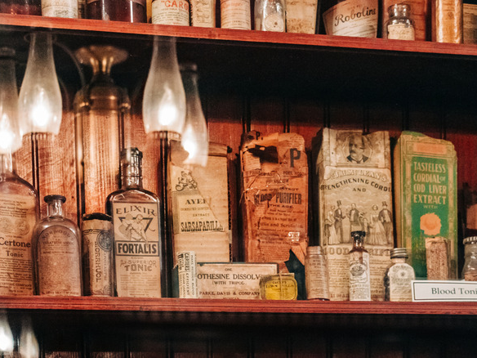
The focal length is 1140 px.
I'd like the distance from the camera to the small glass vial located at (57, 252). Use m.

Roughly 1.533 m

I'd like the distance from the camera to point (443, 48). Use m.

Roughly 1.613 m

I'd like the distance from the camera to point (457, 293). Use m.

Roughly 1.584 m

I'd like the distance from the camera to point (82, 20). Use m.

Roughly 1.533 m

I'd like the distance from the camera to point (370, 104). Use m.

Roughly 1.769 m

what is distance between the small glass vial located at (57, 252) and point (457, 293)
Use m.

Roughly 0.555 m

